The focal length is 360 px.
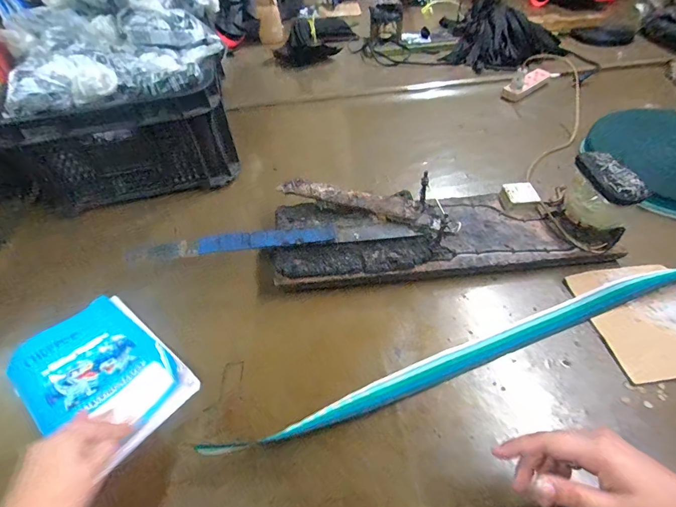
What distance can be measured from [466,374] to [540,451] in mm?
153

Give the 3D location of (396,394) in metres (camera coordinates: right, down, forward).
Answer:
(0.069, 0.166, 0.424)

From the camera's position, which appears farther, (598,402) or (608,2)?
(608,2)

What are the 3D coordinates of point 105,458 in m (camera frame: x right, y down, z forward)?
(-0.210, 0.185, 0.325)

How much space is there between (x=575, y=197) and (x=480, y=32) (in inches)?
31.64

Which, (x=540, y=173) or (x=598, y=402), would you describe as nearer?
(x=598, y=402)

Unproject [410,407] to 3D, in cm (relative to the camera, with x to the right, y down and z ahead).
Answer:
(8.4, 17.9, 41.7)

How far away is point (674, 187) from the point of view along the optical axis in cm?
80.7

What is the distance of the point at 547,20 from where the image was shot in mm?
1209

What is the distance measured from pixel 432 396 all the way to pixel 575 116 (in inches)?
28.18

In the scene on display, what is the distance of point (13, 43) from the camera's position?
2.142ft

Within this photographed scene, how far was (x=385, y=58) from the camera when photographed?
1095mm

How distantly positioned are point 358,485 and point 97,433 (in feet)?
0.85

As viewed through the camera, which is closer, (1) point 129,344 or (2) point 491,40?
(1) point 129,344

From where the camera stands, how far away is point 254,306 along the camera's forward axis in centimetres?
51.1

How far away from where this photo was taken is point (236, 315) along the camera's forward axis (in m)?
0.51

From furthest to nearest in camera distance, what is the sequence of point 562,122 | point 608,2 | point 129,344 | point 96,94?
1. point 608,2
2. point 562,122
3. point 96,94
4. point 129,344

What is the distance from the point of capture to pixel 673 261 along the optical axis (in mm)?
630

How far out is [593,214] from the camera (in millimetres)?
504

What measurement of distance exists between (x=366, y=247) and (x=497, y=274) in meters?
0.19

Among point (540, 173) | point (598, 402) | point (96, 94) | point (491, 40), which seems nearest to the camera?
point (598, 402)

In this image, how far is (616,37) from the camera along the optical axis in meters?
1.08
